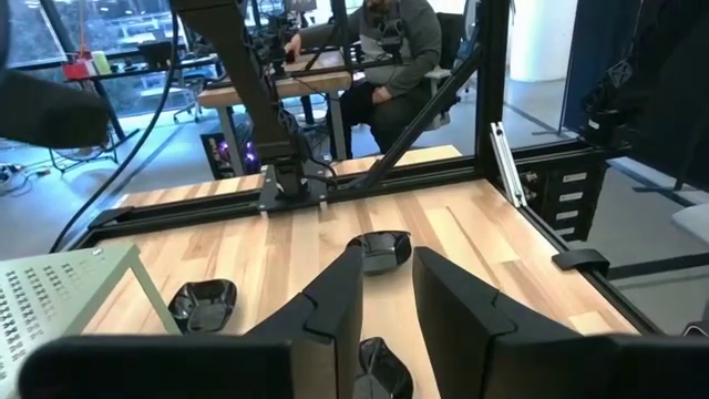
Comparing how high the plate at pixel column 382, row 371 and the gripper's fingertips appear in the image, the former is lower.
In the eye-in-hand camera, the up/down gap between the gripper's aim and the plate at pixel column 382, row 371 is 8.0 inches down.
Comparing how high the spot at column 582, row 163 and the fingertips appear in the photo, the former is higher.
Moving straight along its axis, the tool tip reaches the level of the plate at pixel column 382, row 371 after 6.3 inches.
